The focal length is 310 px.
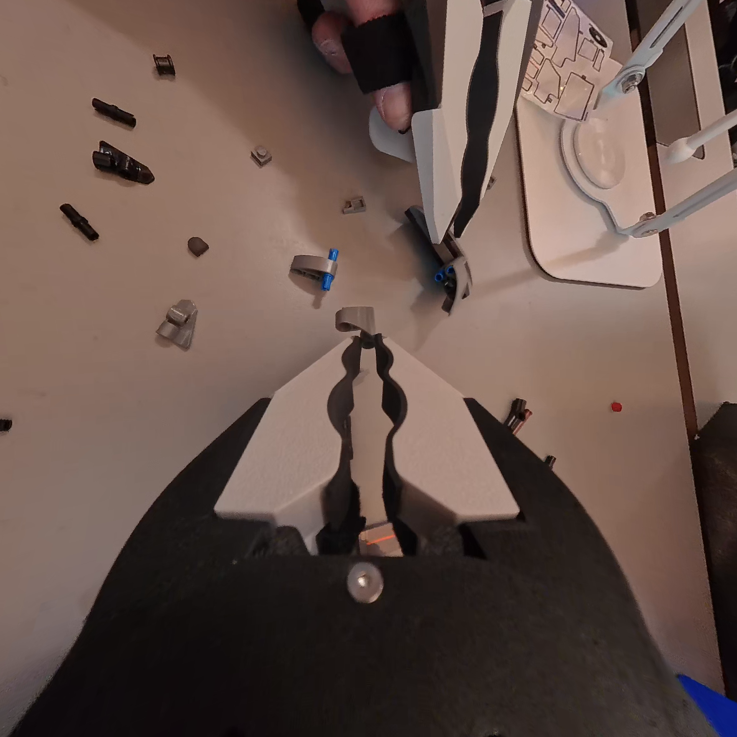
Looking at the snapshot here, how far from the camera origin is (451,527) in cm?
6.3

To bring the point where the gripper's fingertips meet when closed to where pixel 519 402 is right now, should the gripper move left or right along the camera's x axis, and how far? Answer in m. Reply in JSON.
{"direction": "right", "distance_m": 0.105}

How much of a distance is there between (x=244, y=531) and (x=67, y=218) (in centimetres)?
16.8

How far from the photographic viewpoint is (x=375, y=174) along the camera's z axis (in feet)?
0.661

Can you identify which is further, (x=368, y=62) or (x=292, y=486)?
(x=368, y=62)

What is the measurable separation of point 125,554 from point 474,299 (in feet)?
0.720

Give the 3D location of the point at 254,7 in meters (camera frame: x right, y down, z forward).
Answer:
(-0.067, -0.213, 0.183)

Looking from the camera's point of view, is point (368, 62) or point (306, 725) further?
point (368, 62)

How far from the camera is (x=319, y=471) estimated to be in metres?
0.072

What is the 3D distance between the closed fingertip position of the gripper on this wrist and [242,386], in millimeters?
71

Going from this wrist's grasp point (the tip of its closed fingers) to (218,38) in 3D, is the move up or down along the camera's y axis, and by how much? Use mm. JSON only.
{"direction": "up", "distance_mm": 170}

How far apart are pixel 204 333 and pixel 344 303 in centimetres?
7.7

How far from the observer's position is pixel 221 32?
0.174m

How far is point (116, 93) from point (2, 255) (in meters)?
0.096

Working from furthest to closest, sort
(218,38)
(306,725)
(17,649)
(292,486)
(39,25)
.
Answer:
(218,38), (39,25), (17,649), (292,486), (306,725)

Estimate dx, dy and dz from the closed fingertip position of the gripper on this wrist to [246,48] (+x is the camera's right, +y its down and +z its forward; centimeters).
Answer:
(-7.1, -17.0, 2.6)

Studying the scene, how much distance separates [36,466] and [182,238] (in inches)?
4.71

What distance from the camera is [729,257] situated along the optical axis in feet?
1.167

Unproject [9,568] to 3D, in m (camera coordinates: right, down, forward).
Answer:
(-0.143, 0.080, 0.123)

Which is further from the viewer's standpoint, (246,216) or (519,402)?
(519,402)

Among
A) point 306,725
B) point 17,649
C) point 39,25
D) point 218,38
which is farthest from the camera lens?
point 218,38

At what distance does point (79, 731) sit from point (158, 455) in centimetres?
12.7

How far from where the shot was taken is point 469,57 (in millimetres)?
131

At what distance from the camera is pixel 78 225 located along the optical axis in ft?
0.454

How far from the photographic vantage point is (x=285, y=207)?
17.8 cm

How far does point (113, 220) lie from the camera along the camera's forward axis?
148mm

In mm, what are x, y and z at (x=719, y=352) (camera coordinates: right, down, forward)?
(374, -17, 329)
